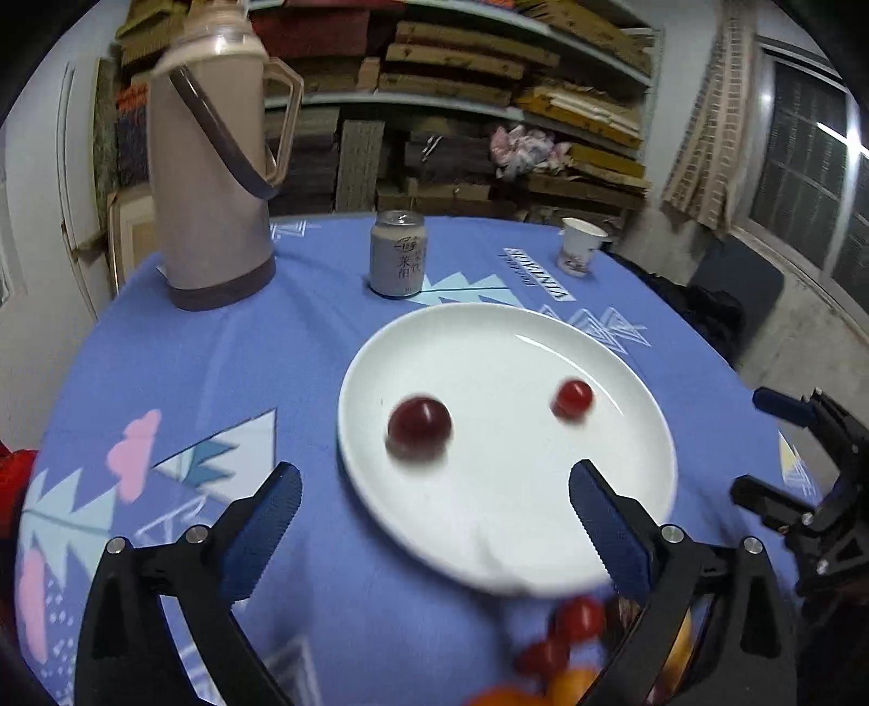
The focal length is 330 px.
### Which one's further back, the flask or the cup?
The cup.

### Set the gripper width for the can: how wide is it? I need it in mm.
62 millimetres.

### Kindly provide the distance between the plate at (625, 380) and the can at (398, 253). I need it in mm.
260 millimetres.

